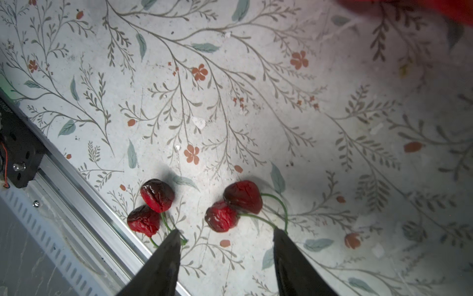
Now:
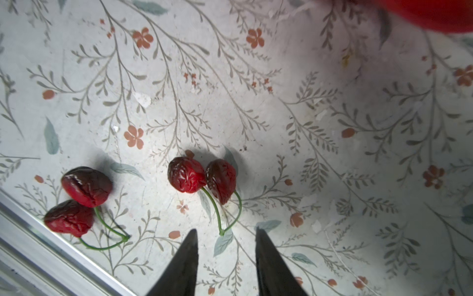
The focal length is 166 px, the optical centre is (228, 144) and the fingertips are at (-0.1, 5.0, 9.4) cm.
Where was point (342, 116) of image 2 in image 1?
[403, 129]
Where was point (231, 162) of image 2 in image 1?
[278, 177]
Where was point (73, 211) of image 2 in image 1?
[147, 215]
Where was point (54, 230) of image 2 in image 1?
[133, 229]
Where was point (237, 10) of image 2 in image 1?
[280, 38]
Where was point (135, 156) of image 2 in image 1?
[192, 170]
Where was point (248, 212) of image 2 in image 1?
[296, 228]
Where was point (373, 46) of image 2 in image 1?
[440, 51]
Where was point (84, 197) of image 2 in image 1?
[156, 204]
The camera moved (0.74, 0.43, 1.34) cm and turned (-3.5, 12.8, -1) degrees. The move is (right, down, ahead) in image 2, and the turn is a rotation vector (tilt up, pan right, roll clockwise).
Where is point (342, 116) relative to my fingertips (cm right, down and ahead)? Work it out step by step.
In image 1: (403, 129)
Lens distortion: small
Corrected for the turn = (403, 129) rotated by (3.5, -12.8, 1) degrees = (340, 124)
Disparity in y = 124 - 116 = 8 px, too small to triangulate
Depth by eye: about 13.3 cm
Right of the camera = (x - centre x) * depth / focal length = (342 - 228) * 13.3 / 166 = 9.1 cm
Down from the camera = (y - centre y) * depth / focal length = (116 - 144) * 13.3 / 166 = -2.2 cm
From the fingertips = (right, down, depth) - fingertips = (9.1, -2.2, 13.3) - (-0.1, 5.0, 9.4) = (9.2, -7.2, 3.9) cm
Between the fingers? no
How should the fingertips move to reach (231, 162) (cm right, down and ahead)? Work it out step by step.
In image 1: (278, 177)
Lens distortion: small
Corrected for the turn = (278, 177) rotated by (3.5, -12.8, 1) degrees = (239, 166)
Disparity in x = 239 - 231 = 8 px, too small to triangulate
Depth by eye: about 14.0 cm
Right of the camera = (x - centre x) * depth / focal length = (231 - 228) * 14.0 / 166 = 0.3 cm
Down from the camera = (y - centre y) * depth / focal length = (162 - 144) * 14.0 / 166 = 1.5 cm
From the fingertips = (right, down, depth) - fingertips = (0.3, 1.5, 14.0) - (-0.1, 5.0, 9.4) = (0.4, -3.5, 4.6) cm
Between the fingers? no
